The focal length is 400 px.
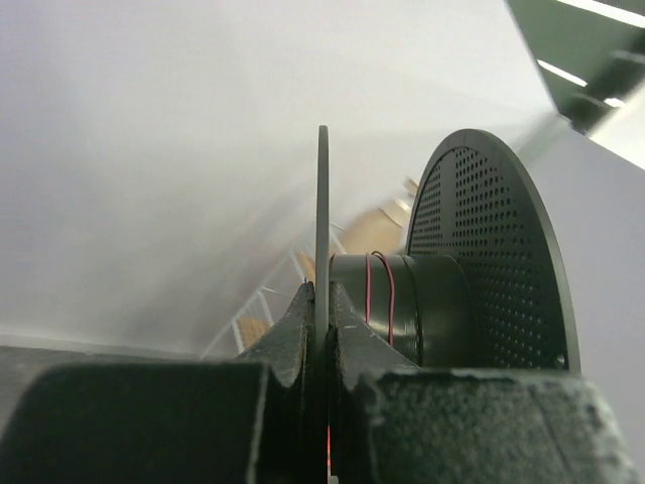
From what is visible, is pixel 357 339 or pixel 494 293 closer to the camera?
pixel 357 339

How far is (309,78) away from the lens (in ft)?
1.984

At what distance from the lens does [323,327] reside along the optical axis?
0.101 m

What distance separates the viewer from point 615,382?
27.99 inches

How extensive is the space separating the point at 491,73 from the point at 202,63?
1.791 feet

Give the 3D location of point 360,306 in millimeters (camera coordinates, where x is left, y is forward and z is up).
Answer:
(-13, 168, -27)

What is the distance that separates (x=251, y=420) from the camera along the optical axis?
3.3 cm

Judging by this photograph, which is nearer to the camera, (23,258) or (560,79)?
(23,258)

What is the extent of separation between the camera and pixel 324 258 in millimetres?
111

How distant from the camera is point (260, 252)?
31.71 inches

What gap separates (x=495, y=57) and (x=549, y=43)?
5.24 inches

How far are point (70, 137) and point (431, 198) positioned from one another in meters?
0.512

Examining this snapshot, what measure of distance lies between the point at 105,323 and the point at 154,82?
0.470 m

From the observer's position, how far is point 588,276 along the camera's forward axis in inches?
31.07

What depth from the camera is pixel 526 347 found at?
0.123m

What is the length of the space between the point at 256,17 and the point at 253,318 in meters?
0.467

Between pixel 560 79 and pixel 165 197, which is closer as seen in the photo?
pixel 165 197

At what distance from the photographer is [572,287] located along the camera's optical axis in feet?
2.625

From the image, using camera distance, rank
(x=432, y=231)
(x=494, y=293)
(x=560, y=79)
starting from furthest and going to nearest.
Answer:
(x=560, y=79) > (x=432, y=231) > (x=494, y=293)

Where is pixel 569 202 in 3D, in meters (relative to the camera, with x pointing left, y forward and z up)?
(-0.525, 0.852, 0.089)

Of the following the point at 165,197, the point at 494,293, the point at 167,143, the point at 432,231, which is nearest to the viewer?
the point at 494,293

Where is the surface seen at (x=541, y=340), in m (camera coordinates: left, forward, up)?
(-0.061, 0.113, -0.028)

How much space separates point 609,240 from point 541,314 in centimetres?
83.6
